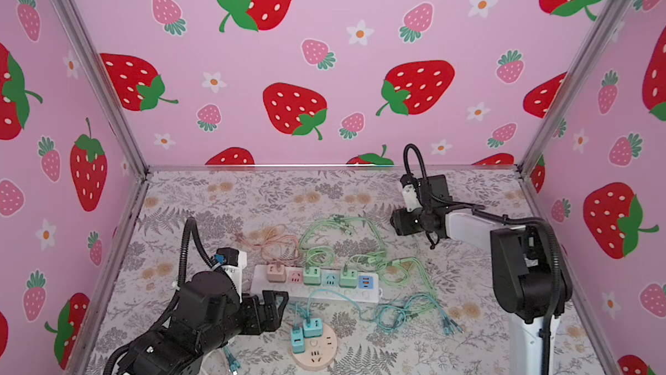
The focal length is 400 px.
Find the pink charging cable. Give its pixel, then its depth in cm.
(279, 248), 106.1 cm
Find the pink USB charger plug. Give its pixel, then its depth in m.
(275, 272), 0.923 m
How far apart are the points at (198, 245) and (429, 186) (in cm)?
51.2
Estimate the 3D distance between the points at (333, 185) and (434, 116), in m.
0.346
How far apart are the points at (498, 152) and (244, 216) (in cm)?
79.8
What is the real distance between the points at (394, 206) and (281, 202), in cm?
32.1
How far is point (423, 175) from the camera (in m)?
0.892
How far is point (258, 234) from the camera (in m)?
1.091
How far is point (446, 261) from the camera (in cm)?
103.1
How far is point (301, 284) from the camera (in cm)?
96.1
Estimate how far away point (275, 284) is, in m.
0.952
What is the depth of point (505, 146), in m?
1.219
